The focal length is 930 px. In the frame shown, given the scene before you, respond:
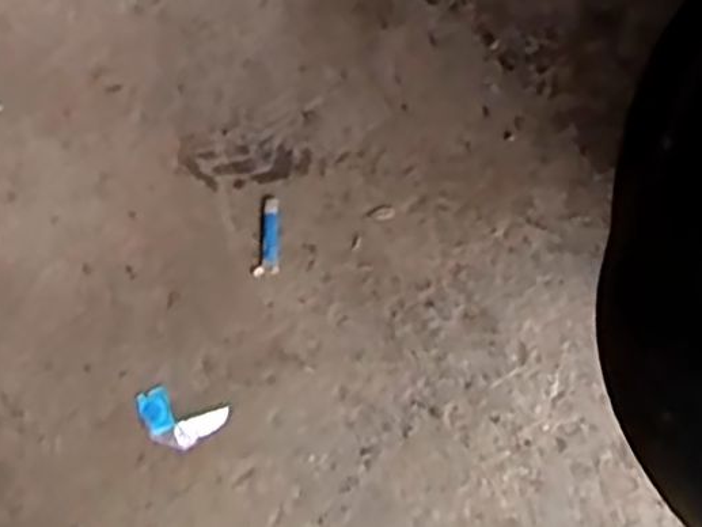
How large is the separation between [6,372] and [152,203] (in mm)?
120

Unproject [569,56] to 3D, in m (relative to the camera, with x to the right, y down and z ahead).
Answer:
(0.130, -0.123, 0.558)

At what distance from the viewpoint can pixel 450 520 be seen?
0.455 meters

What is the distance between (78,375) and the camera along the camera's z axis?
1.576 ft

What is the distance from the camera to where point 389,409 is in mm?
478

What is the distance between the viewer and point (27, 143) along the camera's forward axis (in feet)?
1.746

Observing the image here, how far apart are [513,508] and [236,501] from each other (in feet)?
0.445

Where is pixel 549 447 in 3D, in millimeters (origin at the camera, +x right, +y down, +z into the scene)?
(99, 92, 468)

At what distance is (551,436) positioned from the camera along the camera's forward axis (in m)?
0.470

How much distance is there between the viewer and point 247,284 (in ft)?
1.650

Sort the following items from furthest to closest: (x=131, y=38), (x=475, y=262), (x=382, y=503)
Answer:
(x=131, y=38) > (x=475, y=262) > (x=382, y=503)

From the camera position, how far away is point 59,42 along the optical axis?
0.559m

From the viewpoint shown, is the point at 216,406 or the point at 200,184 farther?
the point at 200,184

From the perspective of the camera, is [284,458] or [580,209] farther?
[580,209]

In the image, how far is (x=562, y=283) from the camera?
505 mm

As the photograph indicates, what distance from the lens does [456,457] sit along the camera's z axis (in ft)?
1.537

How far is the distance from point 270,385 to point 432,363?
85mm

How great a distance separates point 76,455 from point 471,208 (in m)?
0.247

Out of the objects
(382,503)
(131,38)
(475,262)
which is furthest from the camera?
(131,38)

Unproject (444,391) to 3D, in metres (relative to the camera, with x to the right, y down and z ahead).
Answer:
(0.048, 0.066, 0.483)

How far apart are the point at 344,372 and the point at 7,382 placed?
6.87 inches

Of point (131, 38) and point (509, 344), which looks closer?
point (509, 344)

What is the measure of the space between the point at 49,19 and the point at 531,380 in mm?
356
